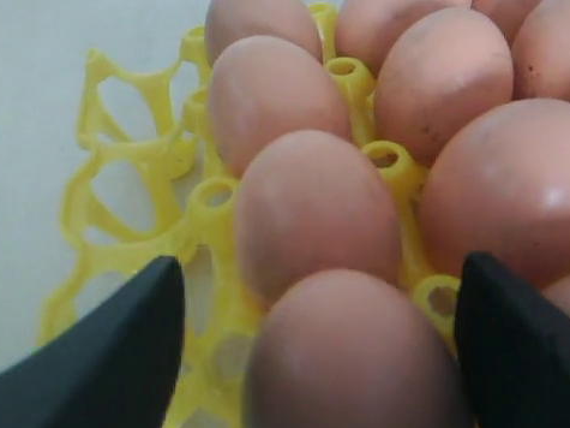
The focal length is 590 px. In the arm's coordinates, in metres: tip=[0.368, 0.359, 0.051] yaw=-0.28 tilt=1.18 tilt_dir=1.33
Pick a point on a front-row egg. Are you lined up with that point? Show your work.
Front-row egg: at (353, 368)
Where the gripper would land, going straight down: (324, 295)
Error right in the image ≈ 0.005 m
Error up in the image ≈ -0.021 m
Image right, in the arm's axes = (cos(yaw), sin(yaw)) = (cos(-0.28), sin(-0.28)) = (0.961, -0.276)
Image up, in the arm's axes = (-sin(yaw), cos(yaw)) = (0.276, 0.961)
Move = error right × image right + error up × image up = 0.005 × (0.961, -0.276) + (-0.021) × (0.276, 0.961) = (-0.001, -0.022) m
Goal = tip + move = (0.368, 0.359) + (-0.001, -0.022) = (0.367, 0.337) m
Distance to move = √((-0.001)² + (-0.022)²) = 0.022 m
Lined up (within 0.02 m)? 0.022 ≥ 0.02, so no
